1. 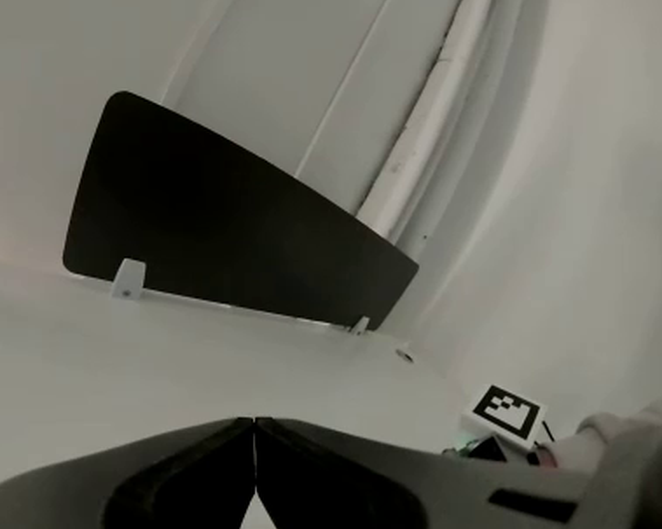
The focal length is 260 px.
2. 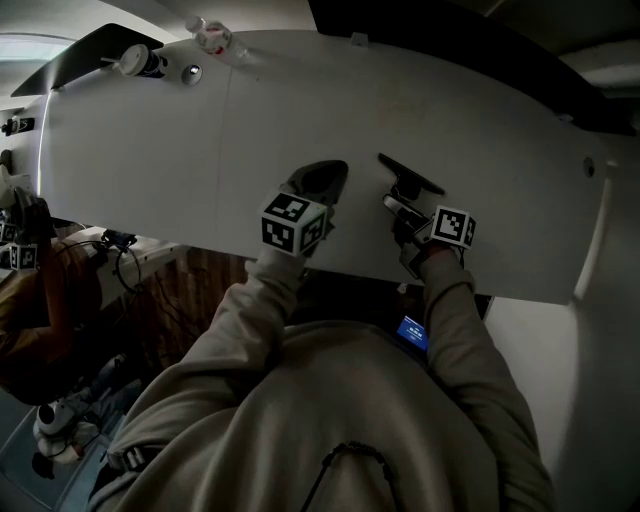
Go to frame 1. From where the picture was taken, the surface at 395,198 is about 71.1cm away.
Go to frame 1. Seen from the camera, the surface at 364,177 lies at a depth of 72.3cm.
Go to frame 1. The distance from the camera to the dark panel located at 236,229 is 39.1cm.
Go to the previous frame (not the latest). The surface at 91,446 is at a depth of 11.7cm.
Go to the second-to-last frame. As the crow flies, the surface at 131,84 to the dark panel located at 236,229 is 28.8cm.
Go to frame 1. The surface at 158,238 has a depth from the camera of 31.2cm.
